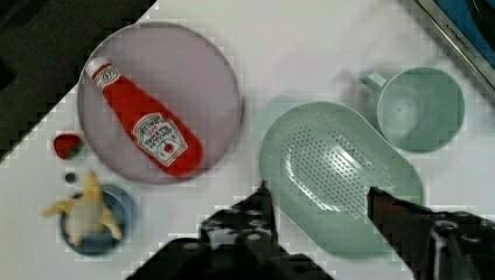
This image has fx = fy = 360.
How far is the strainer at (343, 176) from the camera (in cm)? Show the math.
Actual size ≈ 18.2 cm
Opposite edges: (296, 224), (382, 138)
Size in pixels = √((382 - 296)² + (224 - 138)²) = 122 px
Distance from the camera = focal length × actual size / size in pixels = 360 × 18.2 / 122 = 53.7 cm
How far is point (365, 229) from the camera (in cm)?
55.1
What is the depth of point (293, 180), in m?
0.565
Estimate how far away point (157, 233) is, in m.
0.582
